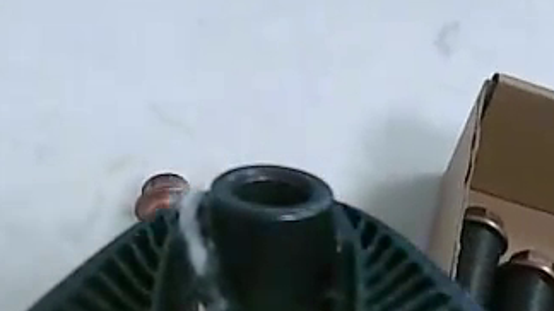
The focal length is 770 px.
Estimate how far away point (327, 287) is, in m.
0.123
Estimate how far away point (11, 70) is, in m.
0.264
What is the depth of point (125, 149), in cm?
24.8
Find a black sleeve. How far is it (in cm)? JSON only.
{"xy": [265, 291], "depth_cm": 11.9}
